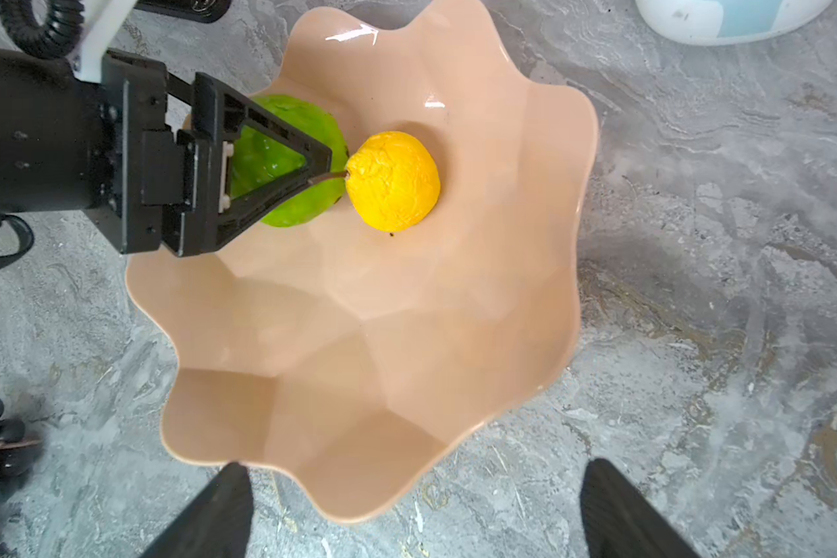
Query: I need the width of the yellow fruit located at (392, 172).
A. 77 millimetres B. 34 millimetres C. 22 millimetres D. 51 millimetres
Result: D. 51 millimetres
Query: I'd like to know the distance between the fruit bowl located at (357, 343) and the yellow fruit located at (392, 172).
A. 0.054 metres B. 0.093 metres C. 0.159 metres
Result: B. 0.093 metres
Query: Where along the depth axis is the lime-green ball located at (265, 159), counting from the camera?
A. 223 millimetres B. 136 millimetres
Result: A. 223 millimetres
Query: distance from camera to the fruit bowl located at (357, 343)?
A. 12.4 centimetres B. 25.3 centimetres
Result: B. 25.3 centimetres
